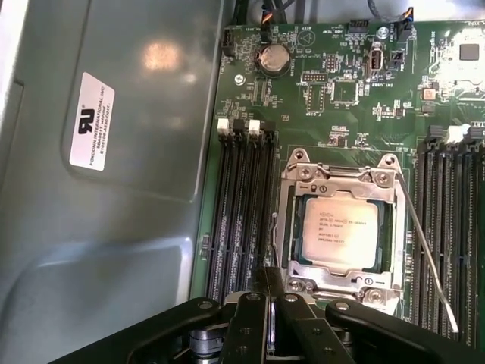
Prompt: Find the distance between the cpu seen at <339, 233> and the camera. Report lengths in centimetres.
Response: The camera is 17.8 cm from the cpu seen at <339, 233>.

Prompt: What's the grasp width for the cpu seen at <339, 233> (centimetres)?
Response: Roughly 4.3 cm.

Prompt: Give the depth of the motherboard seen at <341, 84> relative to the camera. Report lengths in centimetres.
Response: Looks like 19.8 cm.

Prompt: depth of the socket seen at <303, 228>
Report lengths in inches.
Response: Estimated at 7.2 in.

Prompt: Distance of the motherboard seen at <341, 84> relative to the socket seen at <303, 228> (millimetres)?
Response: About 99 mm.

